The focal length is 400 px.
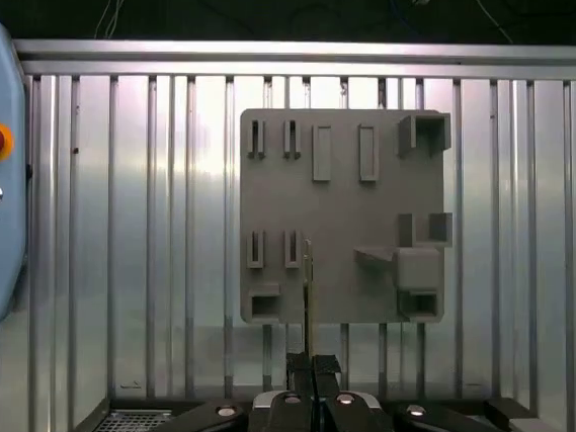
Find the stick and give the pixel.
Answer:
(307, 293)

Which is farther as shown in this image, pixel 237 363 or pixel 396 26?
pixel 396 26

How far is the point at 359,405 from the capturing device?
4.42 inches

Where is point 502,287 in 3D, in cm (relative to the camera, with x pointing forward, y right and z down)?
(41.8, 22.4, 7.5)

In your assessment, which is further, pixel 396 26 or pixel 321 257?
pixel 396 26

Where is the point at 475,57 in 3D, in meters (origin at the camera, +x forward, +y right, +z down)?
(0.423, 0.198, -0.168)

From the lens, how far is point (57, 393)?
40.0 centimetres

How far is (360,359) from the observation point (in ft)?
1.348

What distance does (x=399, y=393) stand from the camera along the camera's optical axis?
0.411 meters

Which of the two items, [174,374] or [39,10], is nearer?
[174,374]

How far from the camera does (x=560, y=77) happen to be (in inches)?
16.77

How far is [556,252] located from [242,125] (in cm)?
35.4

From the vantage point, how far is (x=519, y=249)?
1.377 ft

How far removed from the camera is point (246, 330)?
40.9cm

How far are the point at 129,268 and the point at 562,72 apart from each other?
1.642ft

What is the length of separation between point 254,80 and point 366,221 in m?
0.186

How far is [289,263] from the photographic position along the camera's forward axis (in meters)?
0.381

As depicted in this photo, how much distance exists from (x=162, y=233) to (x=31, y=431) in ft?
0.785
